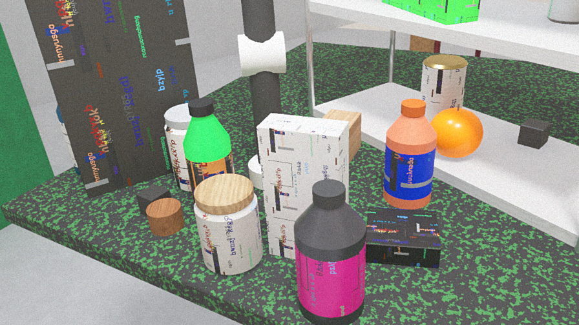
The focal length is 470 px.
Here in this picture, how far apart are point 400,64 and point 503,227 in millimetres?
664

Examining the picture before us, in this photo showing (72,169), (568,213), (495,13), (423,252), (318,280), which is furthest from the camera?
(72,169)

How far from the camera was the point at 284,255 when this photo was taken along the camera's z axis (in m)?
0.554

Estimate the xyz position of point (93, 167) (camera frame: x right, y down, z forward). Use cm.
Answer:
(-28.4, 0.7, 68.0)

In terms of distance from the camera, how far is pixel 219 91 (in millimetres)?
1064

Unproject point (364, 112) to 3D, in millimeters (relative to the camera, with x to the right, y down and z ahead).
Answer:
(140, -93, 871)

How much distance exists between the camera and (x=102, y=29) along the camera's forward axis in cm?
61.4

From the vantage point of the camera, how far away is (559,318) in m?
0.454

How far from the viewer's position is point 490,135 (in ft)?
2.493

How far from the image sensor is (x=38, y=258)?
80.97 inches

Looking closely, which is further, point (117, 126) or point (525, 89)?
point (525, 89)

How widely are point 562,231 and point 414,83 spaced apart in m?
0.554

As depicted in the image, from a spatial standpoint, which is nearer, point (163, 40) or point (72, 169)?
point (163, 40)

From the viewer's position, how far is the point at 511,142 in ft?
2.410

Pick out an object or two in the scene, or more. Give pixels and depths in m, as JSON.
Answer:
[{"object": "cylinder", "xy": [165, 216], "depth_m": 0.592}, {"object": "bottle", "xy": [410, 157], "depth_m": 0.588}, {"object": "box", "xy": [296, 169], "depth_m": 0.487}]

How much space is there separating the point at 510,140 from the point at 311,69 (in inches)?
14.11

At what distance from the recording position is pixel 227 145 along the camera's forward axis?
577 millimetres

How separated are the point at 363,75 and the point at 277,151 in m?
0.677
